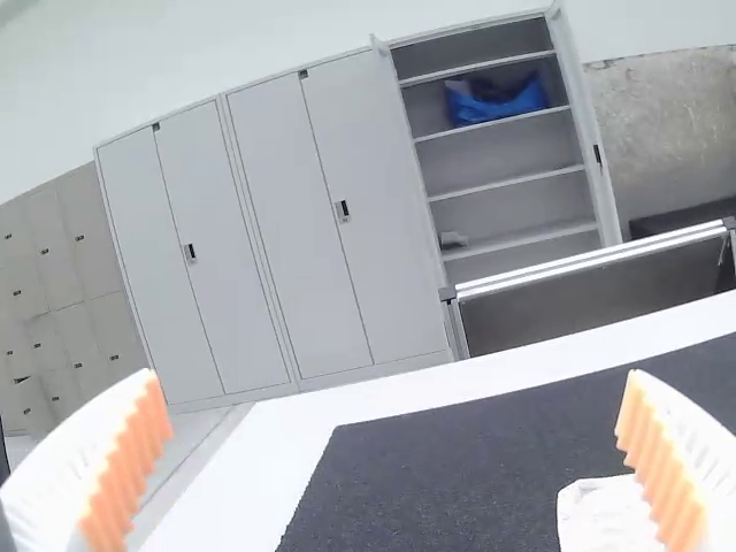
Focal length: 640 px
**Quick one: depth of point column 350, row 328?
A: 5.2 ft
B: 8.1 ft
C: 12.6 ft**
C

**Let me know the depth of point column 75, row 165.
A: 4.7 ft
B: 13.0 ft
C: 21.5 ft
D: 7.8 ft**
B

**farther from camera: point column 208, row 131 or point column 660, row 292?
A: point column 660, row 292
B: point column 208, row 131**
B

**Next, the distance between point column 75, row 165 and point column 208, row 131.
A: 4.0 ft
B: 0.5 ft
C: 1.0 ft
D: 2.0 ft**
A

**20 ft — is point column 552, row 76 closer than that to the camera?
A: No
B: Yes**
B

